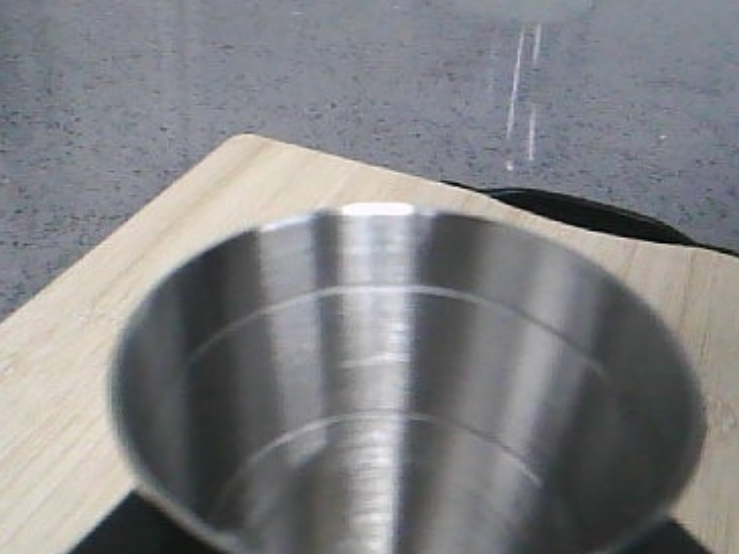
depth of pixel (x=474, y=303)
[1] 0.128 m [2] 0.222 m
[1] 0.128 m
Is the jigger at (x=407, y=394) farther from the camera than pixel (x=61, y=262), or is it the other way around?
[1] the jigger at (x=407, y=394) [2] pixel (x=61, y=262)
[2] pixel (x=61, y=262)
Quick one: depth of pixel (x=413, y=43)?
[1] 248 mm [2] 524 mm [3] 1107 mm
[2] 524 mm
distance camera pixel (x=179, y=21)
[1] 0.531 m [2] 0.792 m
[1] 0.531 m
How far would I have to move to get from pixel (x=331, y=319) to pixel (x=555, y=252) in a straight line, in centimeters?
3.0 cm
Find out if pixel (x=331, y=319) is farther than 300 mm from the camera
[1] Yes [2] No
[2] No
